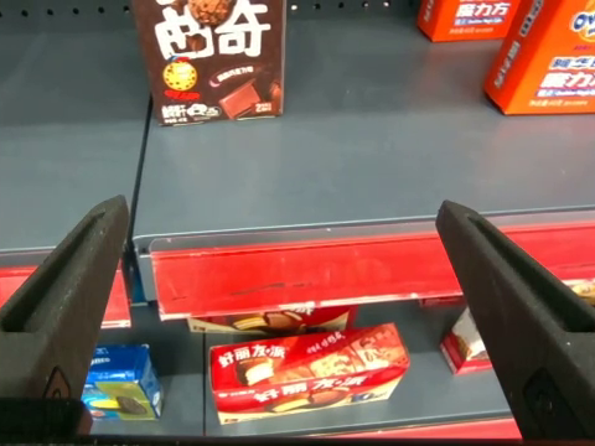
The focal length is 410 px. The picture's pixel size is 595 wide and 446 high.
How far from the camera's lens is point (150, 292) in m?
0.208

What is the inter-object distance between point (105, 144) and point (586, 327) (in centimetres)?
26.3

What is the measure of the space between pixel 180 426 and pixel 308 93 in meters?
0.468

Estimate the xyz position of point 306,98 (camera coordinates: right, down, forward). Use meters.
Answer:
(0.006, -0.094, 0.308)

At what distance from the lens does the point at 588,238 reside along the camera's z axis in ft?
0.804

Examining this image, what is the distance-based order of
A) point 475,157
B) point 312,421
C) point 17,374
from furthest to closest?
point 312,421
point 475,157
point 17,374

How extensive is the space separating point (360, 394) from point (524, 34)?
1.460 ft

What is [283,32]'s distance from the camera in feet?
0.797

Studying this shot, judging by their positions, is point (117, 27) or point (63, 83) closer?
point (63, 83)

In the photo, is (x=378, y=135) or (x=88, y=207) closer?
(x=88, y=207)

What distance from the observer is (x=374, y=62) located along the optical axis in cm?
35.8

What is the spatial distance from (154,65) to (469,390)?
59.7 cm

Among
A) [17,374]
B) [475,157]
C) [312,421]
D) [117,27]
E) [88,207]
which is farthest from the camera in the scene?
[312,421]

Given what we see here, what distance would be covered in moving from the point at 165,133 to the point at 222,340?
1.400 ft

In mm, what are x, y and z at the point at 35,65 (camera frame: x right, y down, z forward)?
(-233, -141, 338)

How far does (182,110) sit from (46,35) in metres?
0.240

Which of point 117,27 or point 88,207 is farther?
point 117,27

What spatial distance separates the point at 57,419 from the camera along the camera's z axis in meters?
0.058

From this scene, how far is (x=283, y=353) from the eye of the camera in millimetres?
499

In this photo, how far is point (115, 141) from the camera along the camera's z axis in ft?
0.855

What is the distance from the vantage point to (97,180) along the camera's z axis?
0.234 metres

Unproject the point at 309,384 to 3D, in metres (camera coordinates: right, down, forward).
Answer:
(0.013, 0.194, 0.491)

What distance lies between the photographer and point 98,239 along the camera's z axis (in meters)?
0.095
